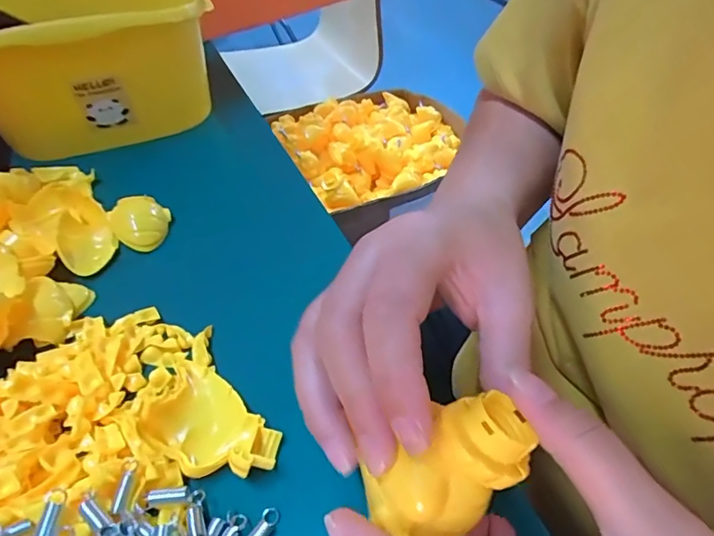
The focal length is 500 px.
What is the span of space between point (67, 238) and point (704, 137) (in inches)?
14.21

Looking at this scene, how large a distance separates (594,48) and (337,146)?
0.741m

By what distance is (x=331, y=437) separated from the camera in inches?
7.01

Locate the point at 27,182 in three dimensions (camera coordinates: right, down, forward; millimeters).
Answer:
(-237, -62, 375)

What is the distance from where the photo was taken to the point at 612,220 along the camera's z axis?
0.213 metres

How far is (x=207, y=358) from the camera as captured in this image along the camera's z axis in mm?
285

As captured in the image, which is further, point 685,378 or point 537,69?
point 537,69

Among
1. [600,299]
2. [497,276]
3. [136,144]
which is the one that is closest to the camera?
[497,276]

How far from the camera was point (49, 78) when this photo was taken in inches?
15.54

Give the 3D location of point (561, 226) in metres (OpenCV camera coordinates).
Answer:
(0.099, -0.020, 0.238)

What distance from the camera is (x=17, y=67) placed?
379 millimetres

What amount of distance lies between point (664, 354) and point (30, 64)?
0.446m

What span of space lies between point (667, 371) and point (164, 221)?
0.323 meters

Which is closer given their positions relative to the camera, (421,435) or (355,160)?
(421,435)

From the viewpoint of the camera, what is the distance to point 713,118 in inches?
7.15

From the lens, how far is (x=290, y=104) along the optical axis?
1.566 metres

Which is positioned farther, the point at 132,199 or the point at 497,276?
the point at 132,199

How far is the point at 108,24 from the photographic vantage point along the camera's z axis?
1.246 feet

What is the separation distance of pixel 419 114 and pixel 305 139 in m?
0.279

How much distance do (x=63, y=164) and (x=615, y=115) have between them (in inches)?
16.54

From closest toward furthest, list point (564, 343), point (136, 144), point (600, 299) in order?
point (600, 299) → point (564, 343) → point (136, 144)

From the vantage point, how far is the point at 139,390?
271 millimetres

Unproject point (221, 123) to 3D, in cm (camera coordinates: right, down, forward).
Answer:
(-12.9, -13.8, 49.1)
